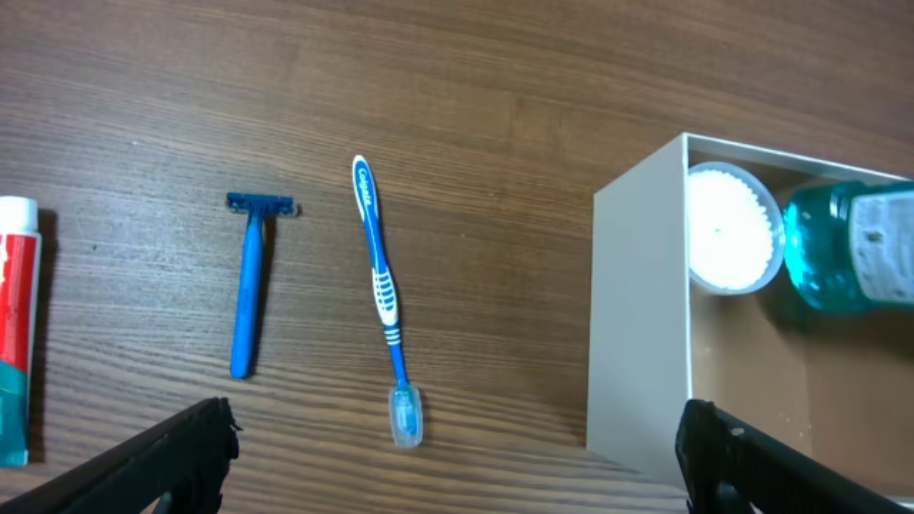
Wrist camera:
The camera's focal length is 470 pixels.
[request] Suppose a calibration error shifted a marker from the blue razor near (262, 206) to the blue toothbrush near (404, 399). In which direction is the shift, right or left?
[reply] Right.
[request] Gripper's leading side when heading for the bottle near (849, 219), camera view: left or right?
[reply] Right.
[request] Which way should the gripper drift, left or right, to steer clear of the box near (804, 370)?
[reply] Left.
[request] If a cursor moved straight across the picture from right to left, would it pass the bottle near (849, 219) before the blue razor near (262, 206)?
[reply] Yes.
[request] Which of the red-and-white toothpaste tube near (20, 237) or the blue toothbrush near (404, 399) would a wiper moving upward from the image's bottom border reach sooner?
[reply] The blue toothbrush.
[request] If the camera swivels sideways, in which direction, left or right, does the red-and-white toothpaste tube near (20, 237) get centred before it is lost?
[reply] Left.
